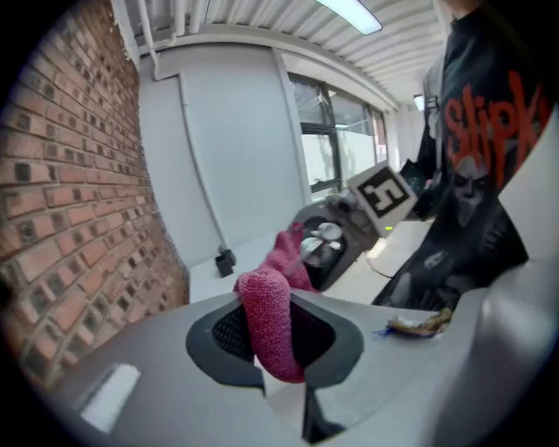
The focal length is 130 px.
<question>How far away does pixel (381,134) sit from the point where this was shot? Measure in millimetres. Number only.</question>
<answer>2451</answer>
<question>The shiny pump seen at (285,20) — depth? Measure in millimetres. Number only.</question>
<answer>Shiny pump not visible</answer>
<question>Quick one: depth of the pink cloth seen at (266,312)? Measure in millimetres. Number only.</question>
<answer>78</answer>
